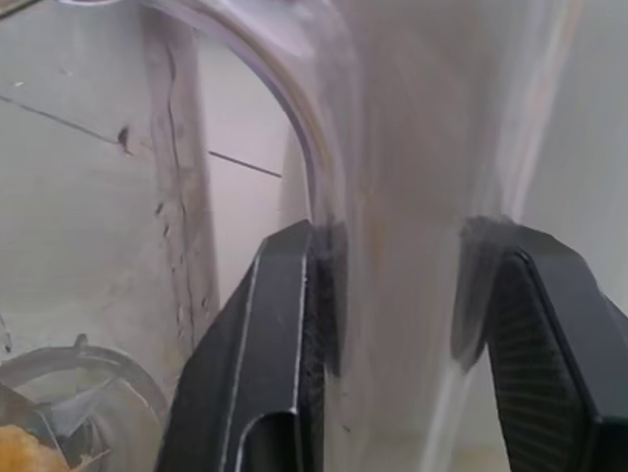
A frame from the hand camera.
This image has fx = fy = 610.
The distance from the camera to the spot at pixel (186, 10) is 8 centimetres.
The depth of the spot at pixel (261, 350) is 7 centimetres.
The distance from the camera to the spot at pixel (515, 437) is 8 centimetres.
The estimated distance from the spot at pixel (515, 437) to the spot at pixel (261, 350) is 3 centimetres.
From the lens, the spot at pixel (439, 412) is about 10 centimetres away.
